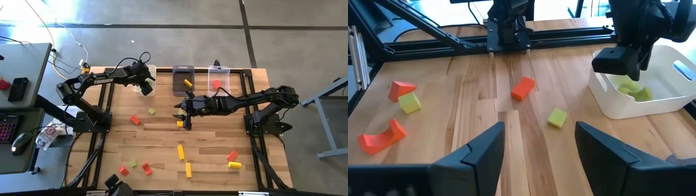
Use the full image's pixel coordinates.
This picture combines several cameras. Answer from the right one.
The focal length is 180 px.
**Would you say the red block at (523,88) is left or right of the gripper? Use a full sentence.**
To bring the tool in line with the red block at (523,88), nudge it left.

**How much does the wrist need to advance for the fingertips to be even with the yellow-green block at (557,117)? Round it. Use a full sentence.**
To be level with the yellow-green block at (557,117), the gripper must still advance 22 cm.

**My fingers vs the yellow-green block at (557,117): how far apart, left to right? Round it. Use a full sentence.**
Centering the tool tip on the yellow-green block at (557,117) calls for a sideways translation of 5 cm right.

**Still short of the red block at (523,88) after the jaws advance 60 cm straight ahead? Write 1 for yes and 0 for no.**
0

